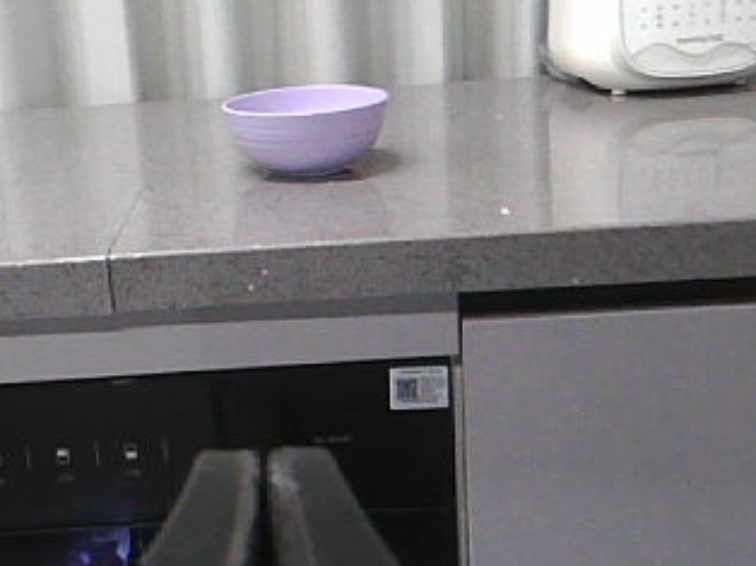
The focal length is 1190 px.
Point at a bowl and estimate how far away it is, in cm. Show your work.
Position in the image: (306, 131)
Edge pixels: (232, 130), (379, 130)
Span in pixels = 379 - 232 = 147 px
Physical span: about 11.3 cm
Distance = focal length * physical span / span in pixels = 1190 * 11.3 / 147 = 91.5 cm
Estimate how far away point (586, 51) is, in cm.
118.9
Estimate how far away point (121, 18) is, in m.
1.354
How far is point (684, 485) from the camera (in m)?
0.806
